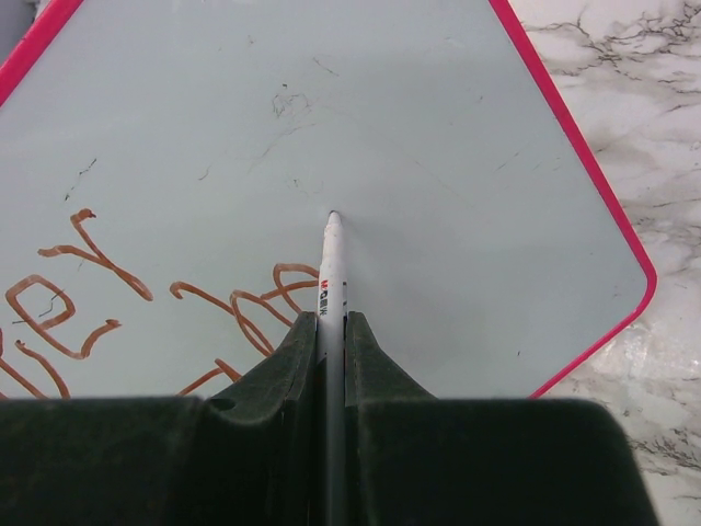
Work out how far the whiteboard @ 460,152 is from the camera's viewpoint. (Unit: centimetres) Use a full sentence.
The depth at the whiteboard @ 460,152 is 18.5 centimeters.
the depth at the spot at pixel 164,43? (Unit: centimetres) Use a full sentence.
The spot at pixel 164,43 has a depth from the camera of 14.2 centimeters.
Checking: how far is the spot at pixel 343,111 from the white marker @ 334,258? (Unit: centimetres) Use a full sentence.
A string stretched from the spot at pixel 343,111 to the white marker @ 334,258 would measure 5.8 centimeters.
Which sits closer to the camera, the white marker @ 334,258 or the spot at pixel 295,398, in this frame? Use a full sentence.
Comparing the white marker @ 334,258 with the spot at pixel 295,398, the nearer to the camera is the spot at pixel 295,398.
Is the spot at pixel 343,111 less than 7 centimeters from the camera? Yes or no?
No.
